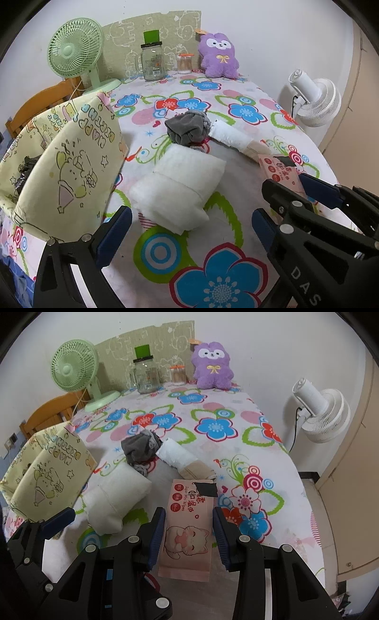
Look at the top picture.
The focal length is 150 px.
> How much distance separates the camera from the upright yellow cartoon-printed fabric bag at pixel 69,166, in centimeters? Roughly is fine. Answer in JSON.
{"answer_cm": 8}
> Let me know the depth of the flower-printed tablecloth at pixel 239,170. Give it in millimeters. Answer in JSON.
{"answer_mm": 171}
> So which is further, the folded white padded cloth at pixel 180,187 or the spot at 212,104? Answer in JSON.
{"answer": "spot at 212,104"}
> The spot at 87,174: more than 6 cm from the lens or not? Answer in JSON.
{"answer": true}
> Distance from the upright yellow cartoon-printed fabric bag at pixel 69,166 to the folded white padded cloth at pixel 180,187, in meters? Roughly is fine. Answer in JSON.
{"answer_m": 0.10}
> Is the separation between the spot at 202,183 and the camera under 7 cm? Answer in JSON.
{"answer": false}
